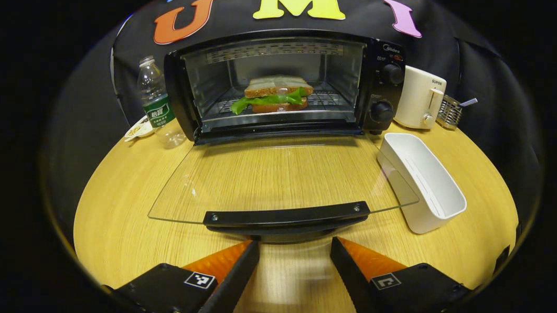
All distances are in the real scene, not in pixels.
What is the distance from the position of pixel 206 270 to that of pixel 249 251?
4.3cm

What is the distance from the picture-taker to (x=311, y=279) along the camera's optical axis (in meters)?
0.104

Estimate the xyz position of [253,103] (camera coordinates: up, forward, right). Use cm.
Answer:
(8.4, 21.9, -3.6)

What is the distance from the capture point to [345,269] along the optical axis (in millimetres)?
86

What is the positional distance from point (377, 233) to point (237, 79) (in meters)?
0.448

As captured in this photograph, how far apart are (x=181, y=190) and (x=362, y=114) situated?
0.919 ft

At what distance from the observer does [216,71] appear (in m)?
0.278

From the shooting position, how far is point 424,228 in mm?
105

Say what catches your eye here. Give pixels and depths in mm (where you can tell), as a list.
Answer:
- round wooden table (138, 198)
- small white dish (138, 131)
- empty white rectangular tray (426, 187): 148 mm
- white toaster (420, 104): 221 mm
- electric oven (285, 83): 235 mm
- plastic water bottle (154, 104)

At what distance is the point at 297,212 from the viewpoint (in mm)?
115

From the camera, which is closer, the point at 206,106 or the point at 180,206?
the point at 180,206

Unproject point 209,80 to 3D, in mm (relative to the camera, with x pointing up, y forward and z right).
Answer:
(156, 256, -127)

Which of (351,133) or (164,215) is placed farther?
(351,133)

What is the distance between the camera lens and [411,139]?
0.181m

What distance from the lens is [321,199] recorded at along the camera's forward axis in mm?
169

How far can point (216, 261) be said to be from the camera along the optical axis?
0.301 ft

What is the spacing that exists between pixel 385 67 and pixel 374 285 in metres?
0.249

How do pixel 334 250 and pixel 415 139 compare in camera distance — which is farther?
pixel 415 139
